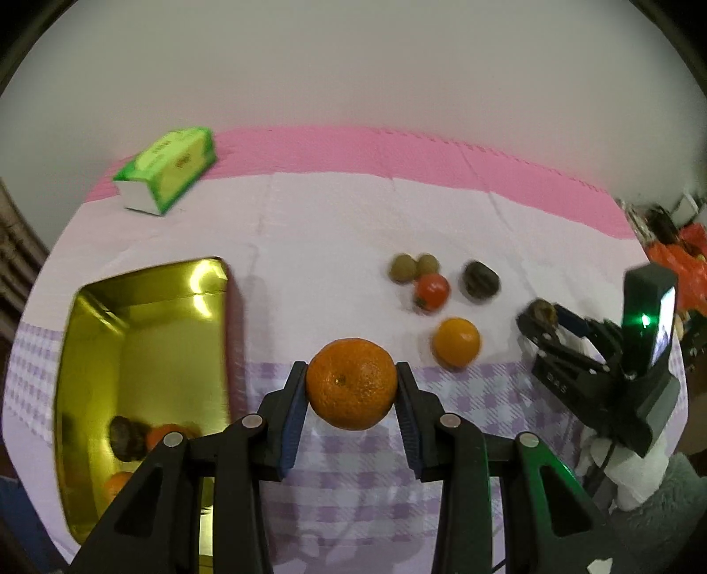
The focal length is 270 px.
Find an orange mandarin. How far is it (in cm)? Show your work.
Location: (351, 391)
Edge pixels: (305, 384), (397, 384)
Size in pixels = 397 - 305 = 92 px
True size ≈ 3.6 cm
Distance from the camera = focal length * true size / size in pixels = 270 * 3.6 / 92 = 10.6 cm
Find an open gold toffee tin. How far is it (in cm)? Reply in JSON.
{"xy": [133, 353], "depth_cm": 18.3}
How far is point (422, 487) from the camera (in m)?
0.154
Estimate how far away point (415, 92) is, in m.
0.336
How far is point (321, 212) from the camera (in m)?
0.283
